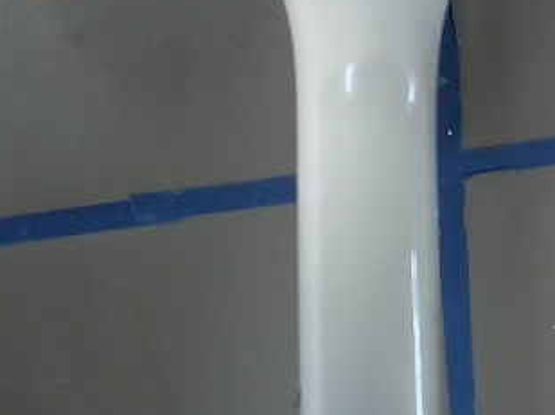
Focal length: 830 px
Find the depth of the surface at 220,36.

0.246 m

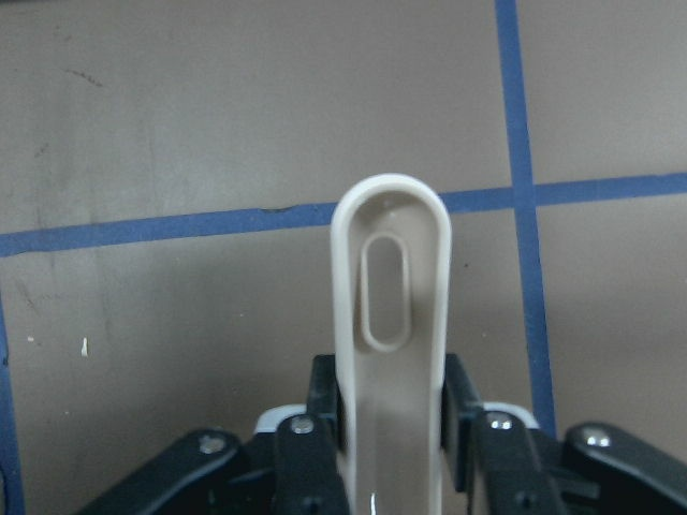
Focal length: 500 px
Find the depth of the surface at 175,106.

0.219 m

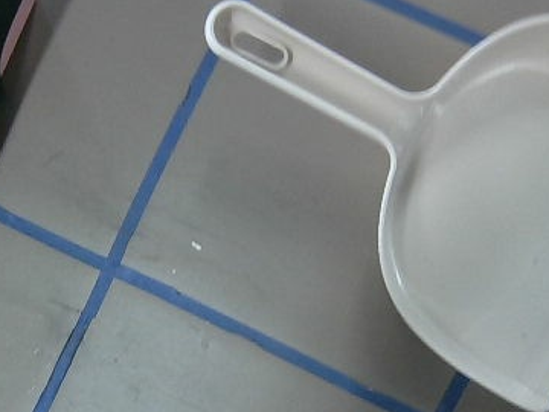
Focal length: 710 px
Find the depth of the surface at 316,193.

0.476 m

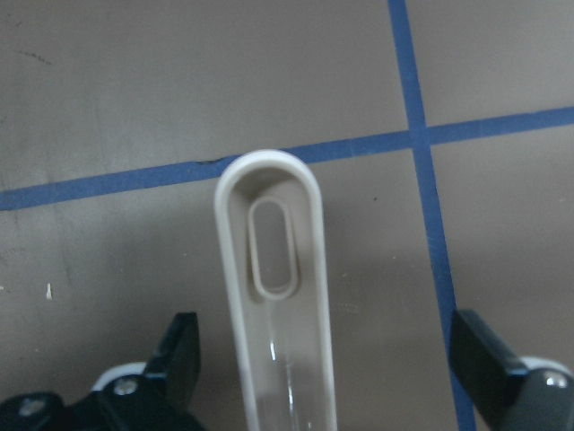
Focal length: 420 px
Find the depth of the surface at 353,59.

0.220 m

